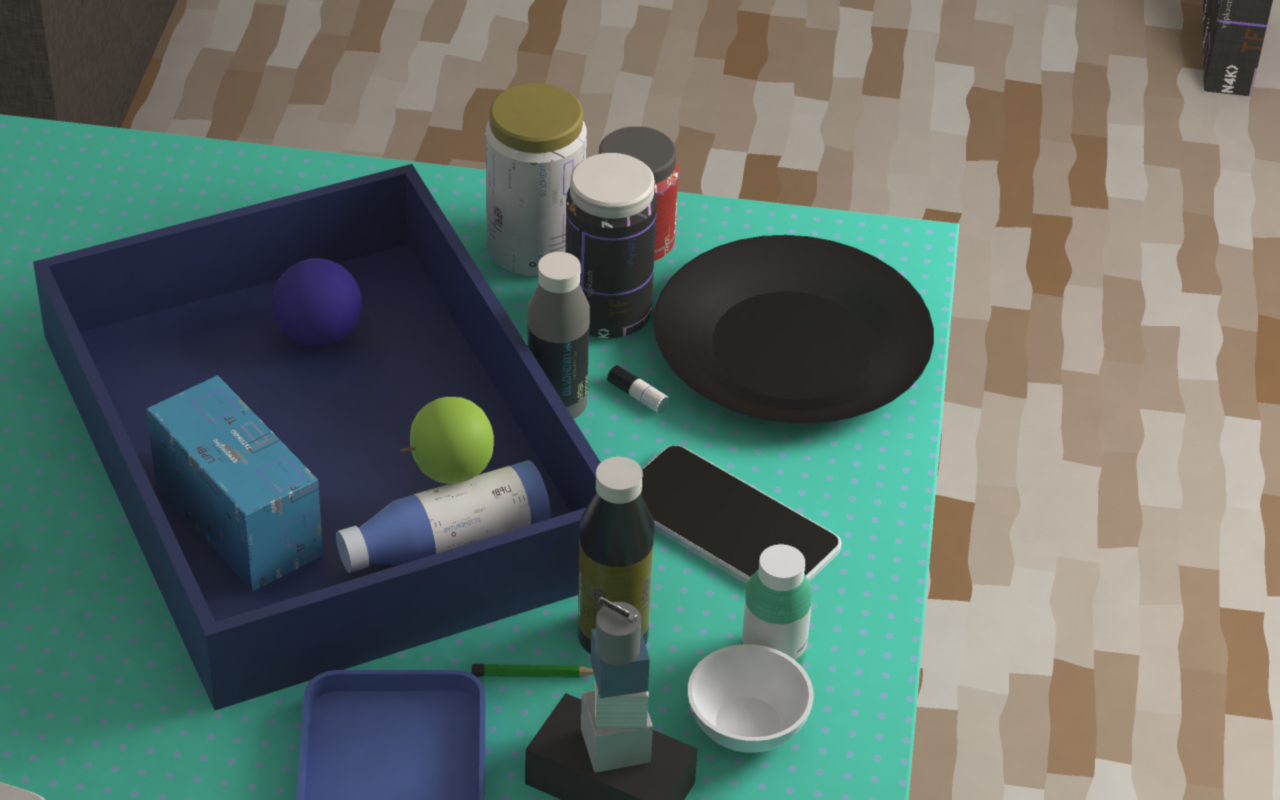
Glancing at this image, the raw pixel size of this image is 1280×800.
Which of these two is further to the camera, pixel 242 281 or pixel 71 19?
pixel 71 19

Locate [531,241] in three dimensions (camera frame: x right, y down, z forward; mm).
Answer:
(-84, -122, 2152)

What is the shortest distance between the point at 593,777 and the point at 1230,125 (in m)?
1.979

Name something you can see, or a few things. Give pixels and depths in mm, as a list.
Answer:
- pencil (530, 670): 1883 mm
- cylinder (617, 635): 1700 mm

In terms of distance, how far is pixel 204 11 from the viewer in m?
3.612

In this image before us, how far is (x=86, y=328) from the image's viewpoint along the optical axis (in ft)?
6.946

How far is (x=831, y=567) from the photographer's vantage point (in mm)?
1971

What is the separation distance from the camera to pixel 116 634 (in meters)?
1.904

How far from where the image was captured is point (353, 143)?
3425mm

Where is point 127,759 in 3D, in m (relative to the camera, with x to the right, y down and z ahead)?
(-0.335, 0.235, 1.826)

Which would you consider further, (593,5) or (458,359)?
(593,5)

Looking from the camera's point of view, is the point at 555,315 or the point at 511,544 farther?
the point at 555,315

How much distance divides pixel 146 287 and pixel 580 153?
0.344 metres

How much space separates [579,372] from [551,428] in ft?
0.235

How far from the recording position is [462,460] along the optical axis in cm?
192.1

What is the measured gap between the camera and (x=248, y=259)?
2142 millimetres

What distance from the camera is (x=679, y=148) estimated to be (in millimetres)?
3439

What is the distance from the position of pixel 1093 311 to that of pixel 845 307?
44.96 inches
